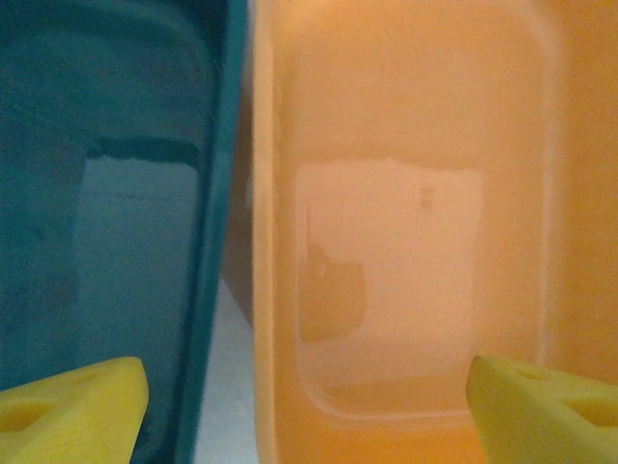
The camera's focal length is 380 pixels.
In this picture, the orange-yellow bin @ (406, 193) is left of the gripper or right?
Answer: right
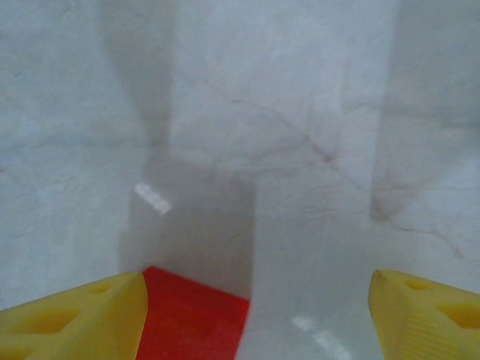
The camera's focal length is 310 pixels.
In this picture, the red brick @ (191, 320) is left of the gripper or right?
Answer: left
